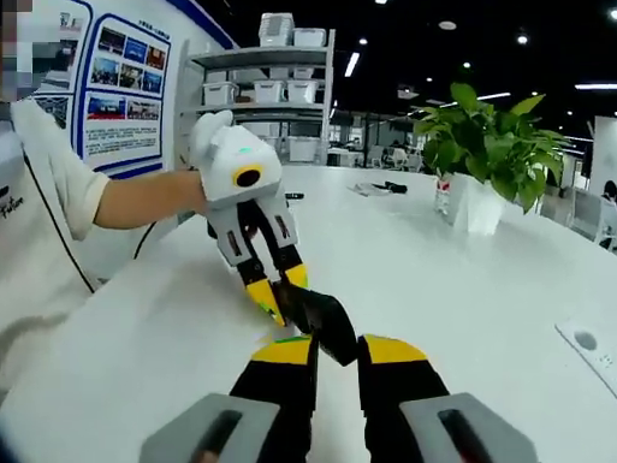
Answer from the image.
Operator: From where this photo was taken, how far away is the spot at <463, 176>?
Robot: about 468 mm
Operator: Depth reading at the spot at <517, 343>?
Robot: about 175 mm
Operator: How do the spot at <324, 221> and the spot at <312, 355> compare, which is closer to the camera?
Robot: the spot at <312, 355>
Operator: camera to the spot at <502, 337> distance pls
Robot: about 189 mm
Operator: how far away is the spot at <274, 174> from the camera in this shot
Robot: about 233 mm
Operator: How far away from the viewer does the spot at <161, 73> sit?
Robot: about 1676 mm
